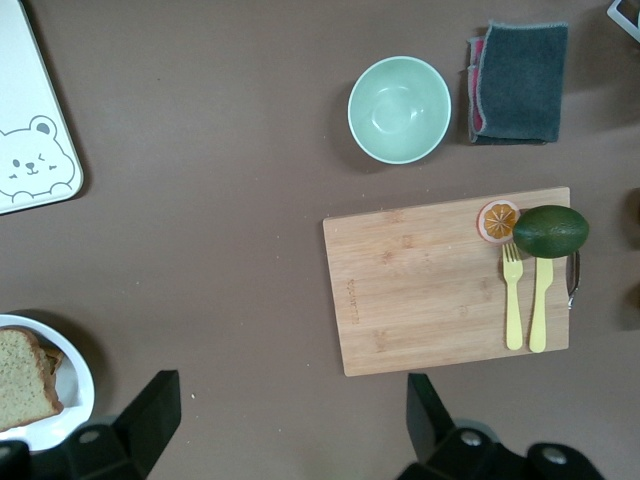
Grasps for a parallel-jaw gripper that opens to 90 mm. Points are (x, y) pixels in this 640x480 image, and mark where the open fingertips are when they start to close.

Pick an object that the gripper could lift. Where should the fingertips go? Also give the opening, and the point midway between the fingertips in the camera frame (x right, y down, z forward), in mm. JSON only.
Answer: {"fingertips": [[529, 262], [561, 196]], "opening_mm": 90, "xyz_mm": [282, -15, 486]}

